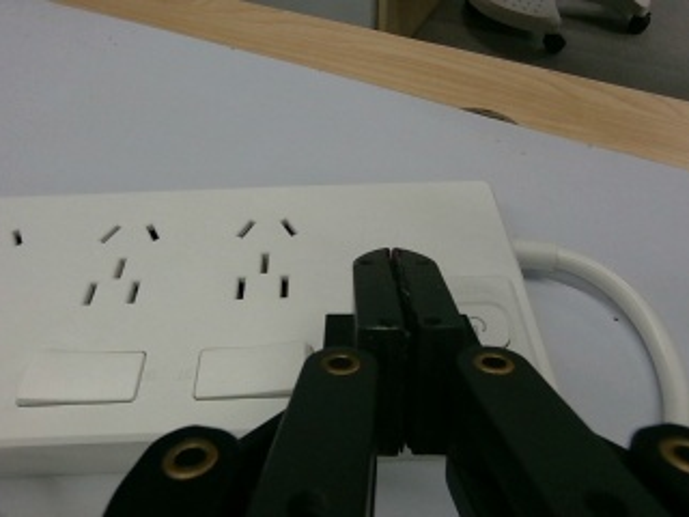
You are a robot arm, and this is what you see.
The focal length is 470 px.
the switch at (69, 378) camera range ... 11.9 centimetres.
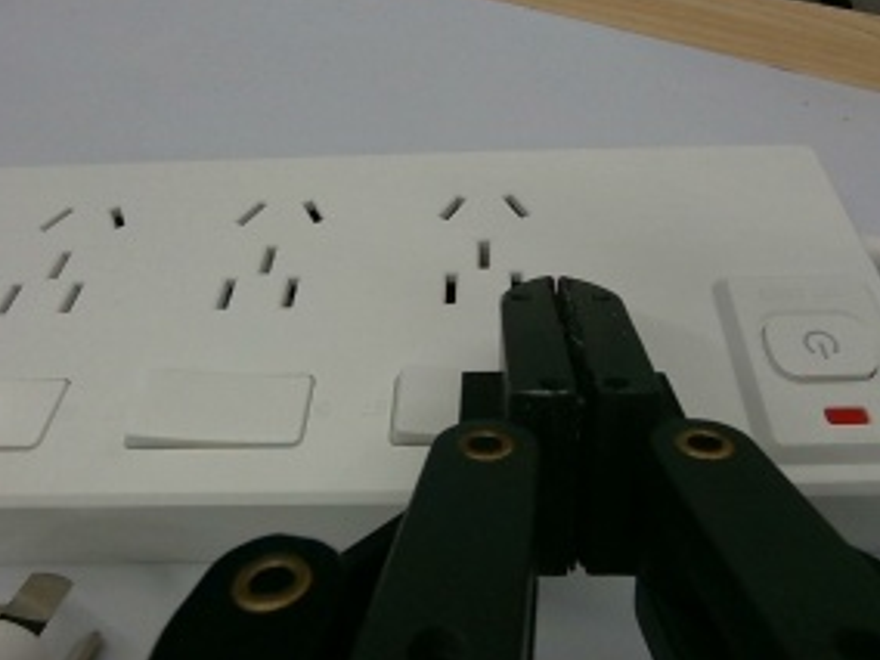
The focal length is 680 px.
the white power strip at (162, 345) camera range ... 12.3 centimetres.
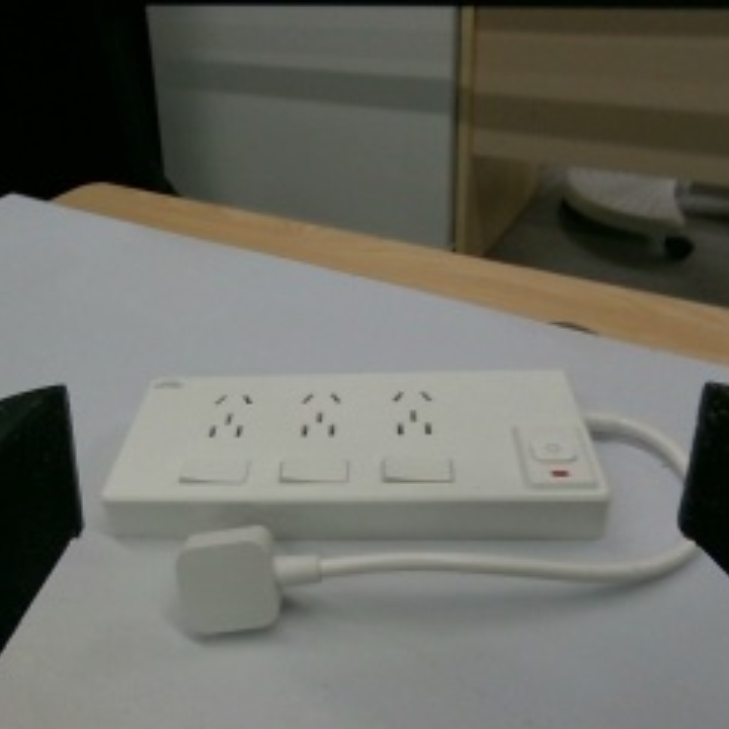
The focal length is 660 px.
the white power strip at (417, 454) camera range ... 28.9 centimetres.
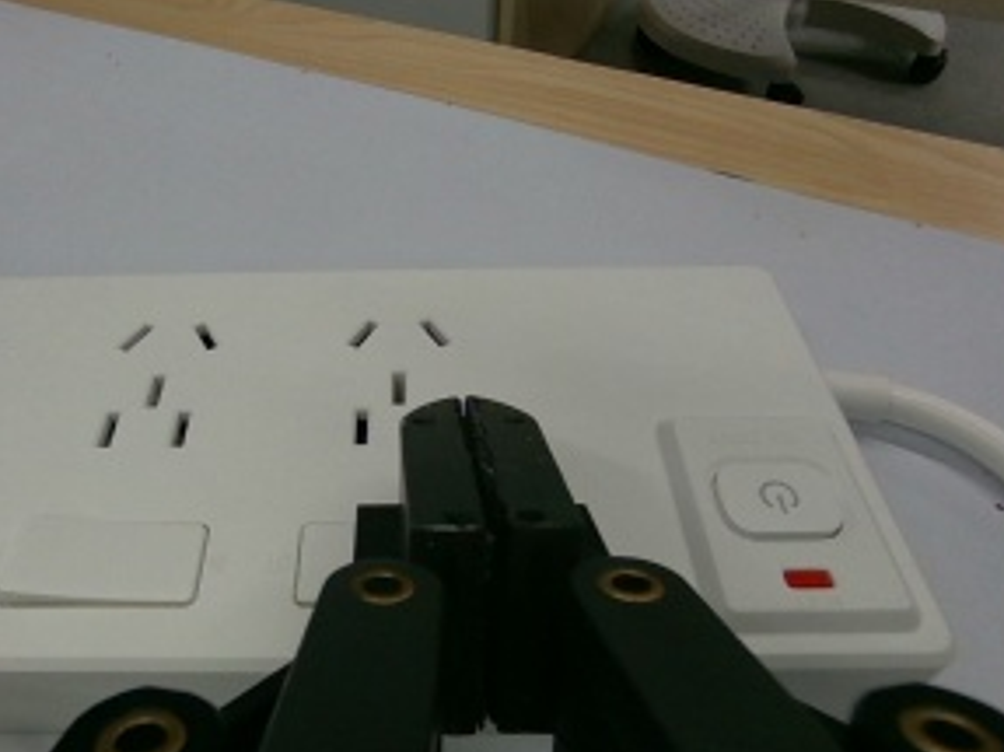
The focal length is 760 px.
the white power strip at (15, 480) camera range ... 12.5 centimetres.
